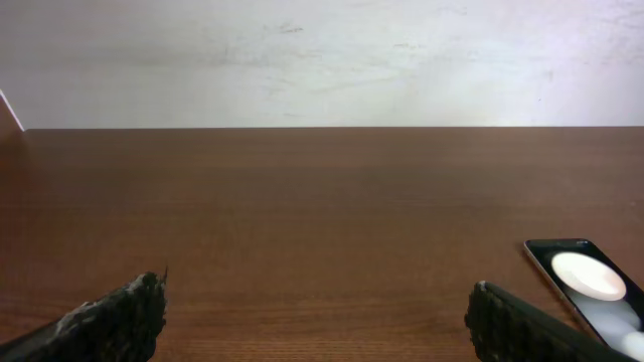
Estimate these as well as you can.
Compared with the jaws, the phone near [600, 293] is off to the right.
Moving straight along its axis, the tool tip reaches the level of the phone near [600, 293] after 14.5 centimetres.
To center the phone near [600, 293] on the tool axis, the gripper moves 24.8 centimetres to the right and 14.4 centimetres down.
